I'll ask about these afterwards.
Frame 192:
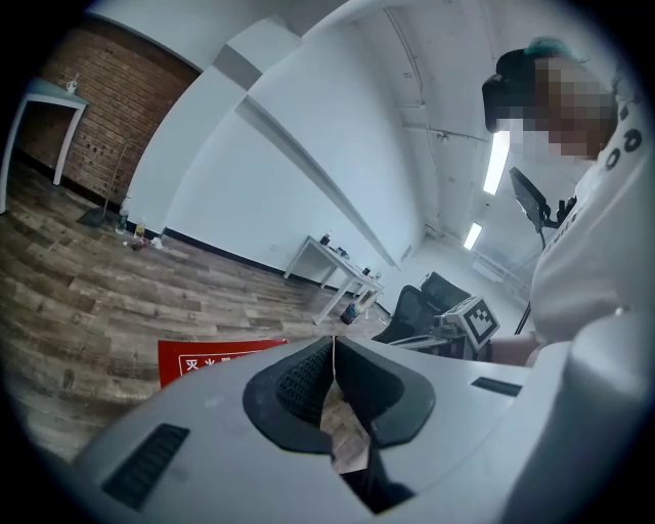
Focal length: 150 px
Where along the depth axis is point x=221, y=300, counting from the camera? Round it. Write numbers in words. one hundred seven centimetres
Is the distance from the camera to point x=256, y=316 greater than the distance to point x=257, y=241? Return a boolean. false
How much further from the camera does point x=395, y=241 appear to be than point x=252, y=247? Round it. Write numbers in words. one hundred eighty-one centimetres
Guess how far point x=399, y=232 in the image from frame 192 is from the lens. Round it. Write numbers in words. three hundred forty-nine centimetres
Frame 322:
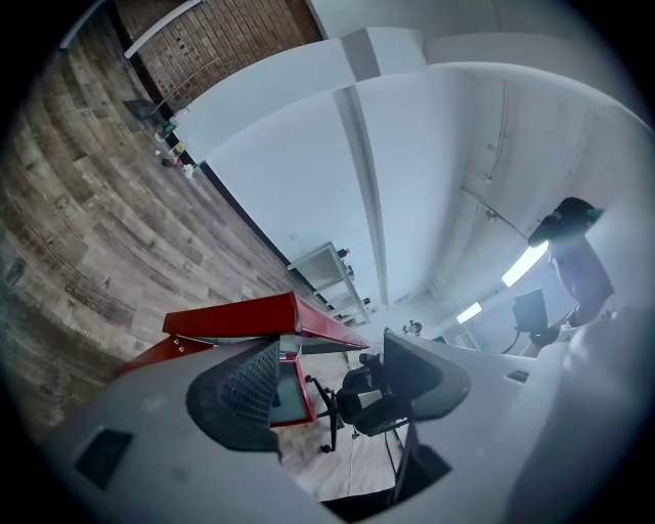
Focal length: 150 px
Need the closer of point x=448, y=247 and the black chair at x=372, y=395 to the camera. the black chair at x=372, y=395
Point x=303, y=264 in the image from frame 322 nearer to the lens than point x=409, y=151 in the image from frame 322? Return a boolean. false
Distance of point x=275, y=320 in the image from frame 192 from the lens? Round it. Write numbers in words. one hundred thirty-two centimetres
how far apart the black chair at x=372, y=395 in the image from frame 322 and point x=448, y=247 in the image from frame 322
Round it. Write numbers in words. three hundred forty-two centimetres
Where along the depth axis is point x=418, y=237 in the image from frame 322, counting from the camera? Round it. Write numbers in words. two hundred fifty centimetres
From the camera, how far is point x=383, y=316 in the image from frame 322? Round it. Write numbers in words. four hundred eighty-three centimetres
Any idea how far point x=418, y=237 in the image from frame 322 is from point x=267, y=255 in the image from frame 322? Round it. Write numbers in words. two hundred forty-two centimetres
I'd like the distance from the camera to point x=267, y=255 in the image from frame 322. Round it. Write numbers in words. one hundred seventy-six centimetres
